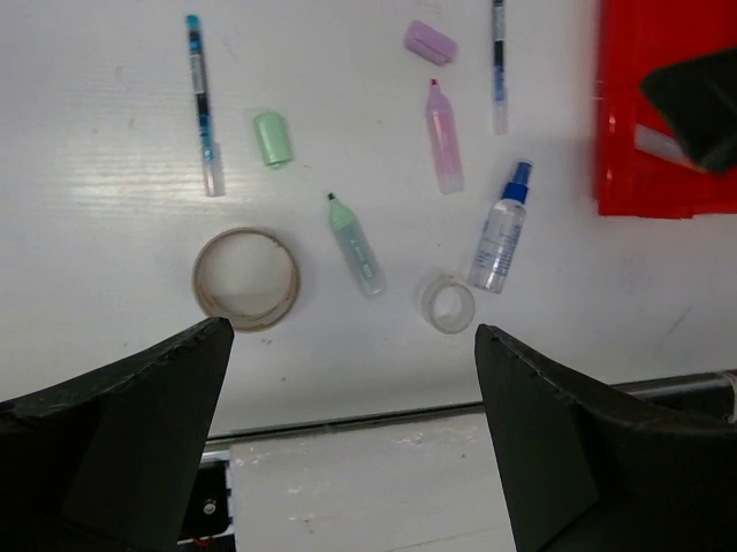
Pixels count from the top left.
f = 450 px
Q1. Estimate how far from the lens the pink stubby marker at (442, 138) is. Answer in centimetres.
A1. 41.8

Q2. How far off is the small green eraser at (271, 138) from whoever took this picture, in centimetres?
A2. 37.8

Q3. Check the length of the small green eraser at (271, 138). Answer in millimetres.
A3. 46

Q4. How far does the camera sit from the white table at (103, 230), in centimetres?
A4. 36.6

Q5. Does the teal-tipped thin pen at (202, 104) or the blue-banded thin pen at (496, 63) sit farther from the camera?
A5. blue-banded thin pen

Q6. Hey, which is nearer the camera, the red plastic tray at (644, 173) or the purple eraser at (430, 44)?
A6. purple eraser

